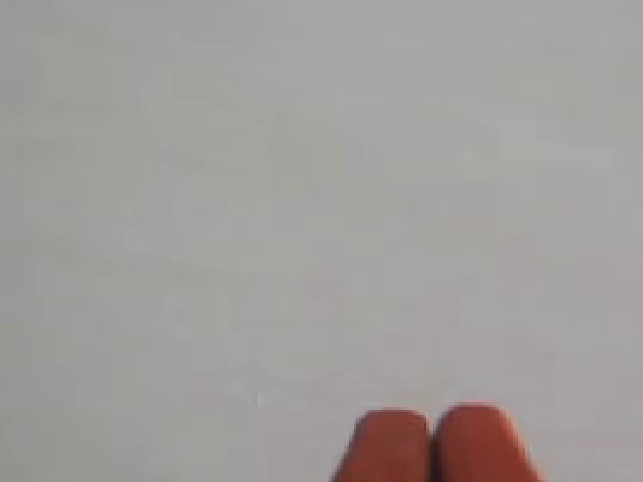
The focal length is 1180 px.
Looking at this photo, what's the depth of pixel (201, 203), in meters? 0.224 m
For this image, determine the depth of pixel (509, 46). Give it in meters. 0.229 m
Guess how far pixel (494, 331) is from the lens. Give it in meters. 0.212 m
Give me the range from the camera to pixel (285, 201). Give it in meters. 0.223 m
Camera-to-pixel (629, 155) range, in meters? 0.221 m
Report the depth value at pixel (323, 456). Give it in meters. 0.208 m
